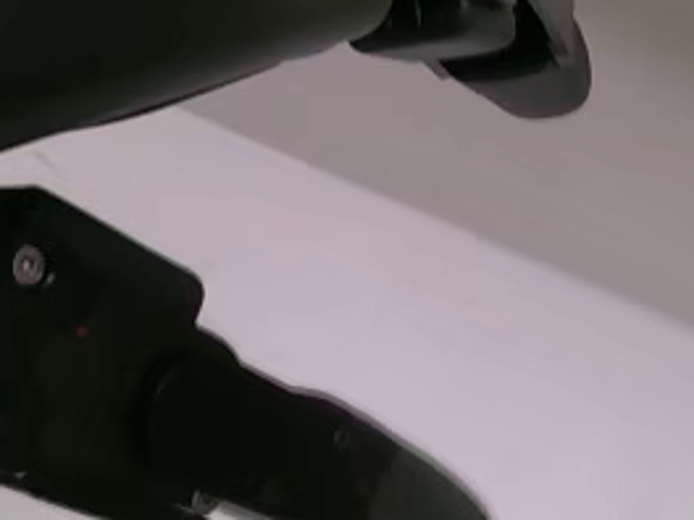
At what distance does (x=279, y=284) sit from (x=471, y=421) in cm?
12.8

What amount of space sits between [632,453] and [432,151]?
0.216 meters

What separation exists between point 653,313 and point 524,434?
150 millimetres

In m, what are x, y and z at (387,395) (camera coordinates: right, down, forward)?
(0.019, 0.064, 0.493)

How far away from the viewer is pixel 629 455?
0.491 metres

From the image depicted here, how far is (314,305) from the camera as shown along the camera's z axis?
1.770 feet

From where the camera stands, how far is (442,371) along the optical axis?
1.688ft

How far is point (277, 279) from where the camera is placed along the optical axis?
1.811 feet

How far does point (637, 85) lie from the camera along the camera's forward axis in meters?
0.577

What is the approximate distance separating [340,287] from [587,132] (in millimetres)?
170

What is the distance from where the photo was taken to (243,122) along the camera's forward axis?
2.082 ft

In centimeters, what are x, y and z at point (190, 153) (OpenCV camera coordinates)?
(-9.7, -6.6, 63.5)

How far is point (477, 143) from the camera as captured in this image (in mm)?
607

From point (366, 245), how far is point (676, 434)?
0.649 ft

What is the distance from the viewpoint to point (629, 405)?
1.710 ft

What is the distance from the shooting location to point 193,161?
63.0 centimetres

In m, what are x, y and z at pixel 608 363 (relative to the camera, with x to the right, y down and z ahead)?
(0.137, 0.055, 0.548)
